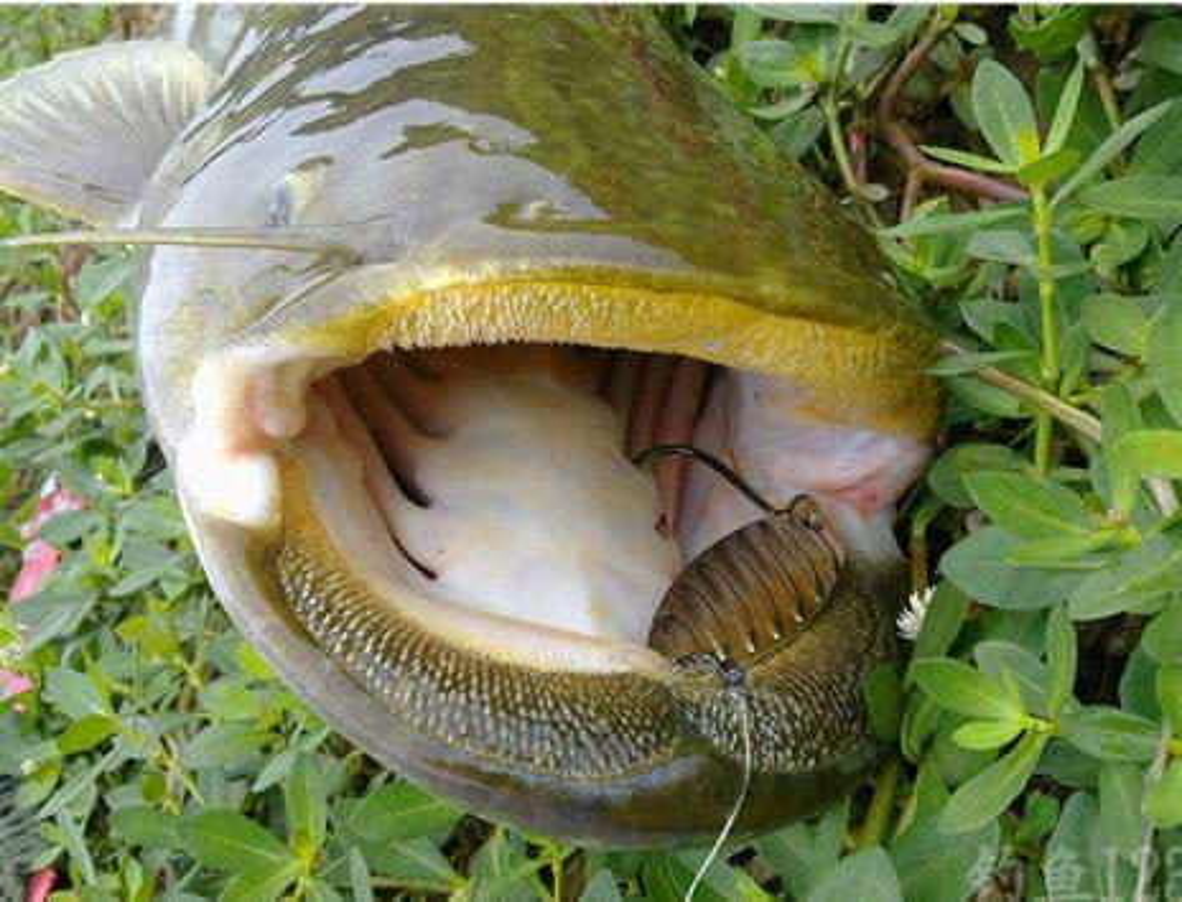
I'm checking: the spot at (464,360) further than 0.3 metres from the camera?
Yes
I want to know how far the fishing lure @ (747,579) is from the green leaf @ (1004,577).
About 0.064 metres
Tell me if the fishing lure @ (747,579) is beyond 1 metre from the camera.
No
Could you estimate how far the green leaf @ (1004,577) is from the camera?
About 0.606 metres
